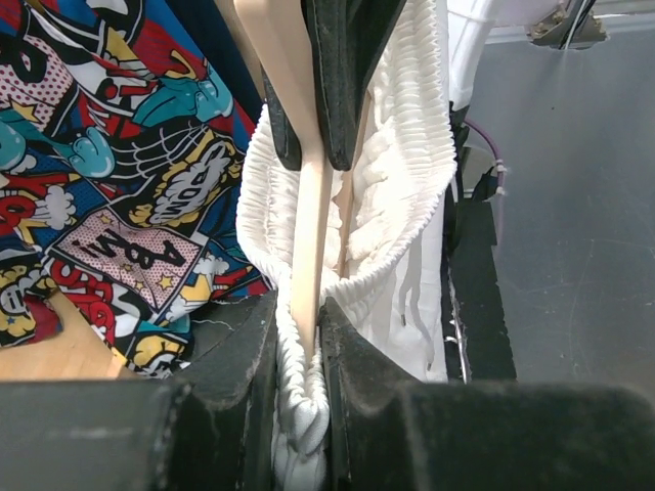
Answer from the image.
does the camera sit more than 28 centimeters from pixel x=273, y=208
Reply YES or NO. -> NO
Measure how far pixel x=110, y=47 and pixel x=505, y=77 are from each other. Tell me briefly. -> Around 58.0 centimeters.
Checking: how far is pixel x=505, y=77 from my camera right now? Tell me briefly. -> Around 68.6 centimeters.
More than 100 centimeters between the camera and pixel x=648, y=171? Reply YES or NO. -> NO
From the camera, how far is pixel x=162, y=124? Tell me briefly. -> Close to 37.8 centimeters.
